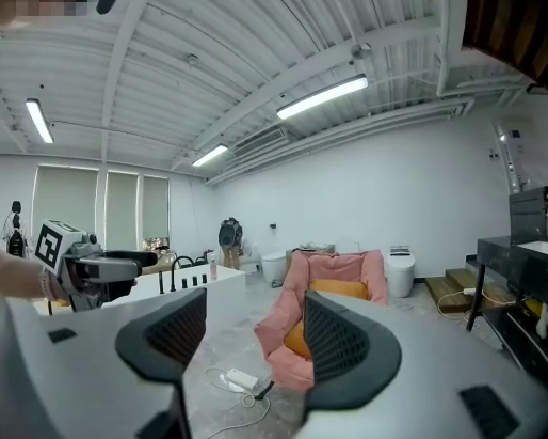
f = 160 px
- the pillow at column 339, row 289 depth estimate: 0.89 m.
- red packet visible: No.
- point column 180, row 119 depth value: 2.12 m.
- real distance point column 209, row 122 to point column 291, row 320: 2.97 m.
